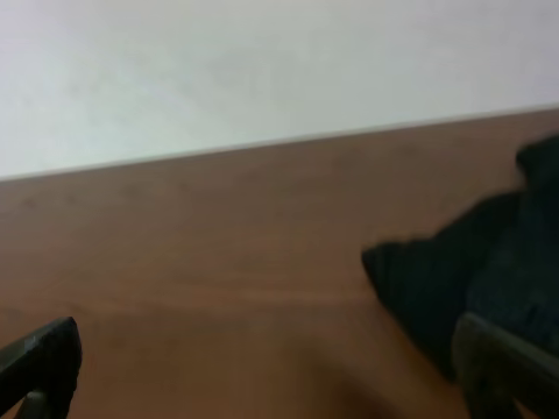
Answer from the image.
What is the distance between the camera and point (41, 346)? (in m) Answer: 0.078 metres
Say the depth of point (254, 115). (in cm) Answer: 59.8 centimetres
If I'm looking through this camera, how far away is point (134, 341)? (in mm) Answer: 340 millimetres
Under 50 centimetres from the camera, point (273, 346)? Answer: yes
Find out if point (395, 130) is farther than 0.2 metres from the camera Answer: yes
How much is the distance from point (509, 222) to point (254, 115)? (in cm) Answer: 38.5 centimetres
